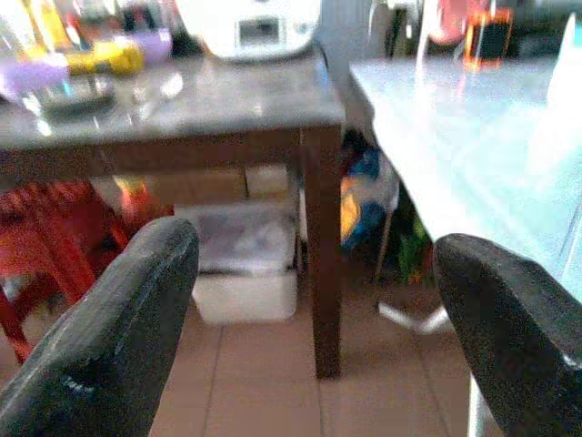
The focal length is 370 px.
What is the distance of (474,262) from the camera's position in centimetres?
8.4

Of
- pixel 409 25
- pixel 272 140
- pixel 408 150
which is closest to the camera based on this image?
pixel 408 150

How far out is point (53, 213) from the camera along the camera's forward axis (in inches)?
33.76

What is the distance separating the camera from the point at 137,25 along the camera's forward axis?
101.5 centimetres

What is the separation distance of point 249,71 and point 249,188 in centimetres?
44.6

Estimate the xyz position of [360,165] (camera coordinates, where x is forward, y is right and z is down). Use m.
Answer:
(0.983, 0.174, -0.137)

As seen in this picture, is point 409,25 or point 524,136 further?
point 409,25

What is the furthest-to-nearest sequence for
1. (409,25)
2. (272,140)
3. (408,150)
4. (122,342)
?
1. (409,25)
2. (272,140)
3. (408,150)
4. (122,342)

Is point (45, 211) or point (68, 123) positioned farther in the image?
point (45, 211)

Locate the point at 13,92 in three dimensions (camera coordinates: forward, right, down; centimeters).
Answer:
(66.7, -51.1, -22.5)

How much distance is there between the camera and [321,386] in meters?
0.944

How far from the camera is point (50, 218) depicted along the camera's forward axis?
84.0 centimetres

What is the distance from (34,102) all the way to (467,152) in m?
0.682

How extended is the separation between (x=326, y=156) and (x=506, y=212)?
0.343 m

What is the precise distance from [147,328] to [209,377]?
3.375 feet

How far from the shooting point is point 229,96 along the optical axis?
2.099 feet

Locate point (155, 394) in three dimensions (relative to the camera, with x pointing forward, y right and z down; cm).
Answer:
(7.4, -2.8, 3.6)

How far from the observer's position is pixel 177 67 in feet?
2.900

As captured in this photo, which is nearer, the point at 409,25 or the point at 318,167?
the point at 318,167

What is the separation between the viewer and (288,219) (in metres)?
1.098

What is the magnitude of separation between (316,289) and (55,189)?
0.723m

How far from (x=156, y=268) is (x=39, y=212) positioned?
3.198 ft

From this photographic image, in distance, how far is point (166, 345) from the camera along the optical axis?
0.078 meters
